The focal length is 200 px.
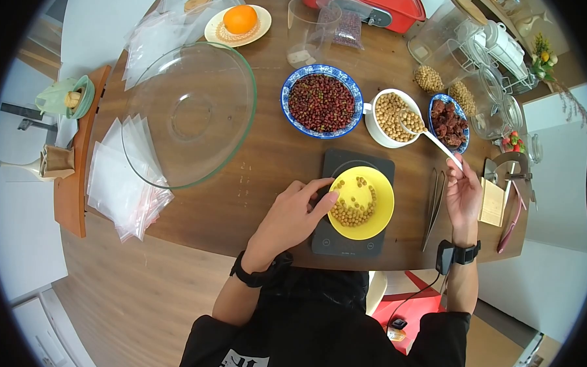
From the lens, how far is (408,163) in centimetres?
37.4

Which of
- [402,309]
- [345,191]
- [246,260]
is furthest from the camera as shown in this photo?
[402,309]

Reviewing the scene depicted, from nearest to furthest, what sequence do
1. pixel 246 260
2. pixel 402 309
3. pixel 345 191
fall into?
pixel 246 260 < pixel 345 191 < pixel 402 309

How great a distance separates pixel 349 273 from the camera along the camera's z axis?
1.436 feet

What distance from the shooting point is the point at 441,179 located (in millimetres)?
368

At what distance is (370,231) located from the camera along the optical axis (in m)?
0.320

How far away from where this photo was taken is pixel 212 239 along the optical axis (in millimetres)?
357

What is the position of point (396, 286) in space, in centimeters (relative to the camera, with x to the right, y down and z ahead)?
(69.9, 70.4, 111.4)

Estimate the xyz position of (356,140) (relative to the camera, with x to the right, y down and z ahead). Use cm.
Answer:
(12.4, -8.6, 37.7)

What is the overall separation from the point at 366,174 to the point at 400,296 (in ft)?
1.928

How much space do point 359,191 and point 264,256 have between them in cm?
19.8

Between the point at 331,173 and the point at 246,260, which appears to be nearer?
the point at 246,260

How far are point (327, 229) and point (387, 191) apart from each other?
0.125 m

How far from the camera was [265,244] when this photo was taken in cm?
26.3

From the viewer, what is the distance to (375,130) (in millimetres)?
334

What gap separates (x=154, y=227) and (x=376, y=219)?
449 mm

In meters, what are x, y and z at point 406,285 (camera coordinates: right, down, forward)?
(0.779, 0.706, 1.103)

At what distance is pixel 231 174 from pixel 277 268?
0.606 feet

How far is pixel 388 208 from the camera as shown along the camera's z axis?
31.2 centimetres

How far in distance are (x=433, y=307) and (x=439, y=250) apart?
0.707 metres

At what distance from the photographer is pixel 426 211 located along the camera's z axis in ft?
1.254

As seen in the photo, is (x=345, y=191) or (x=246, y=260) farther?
(x=345, y=191)
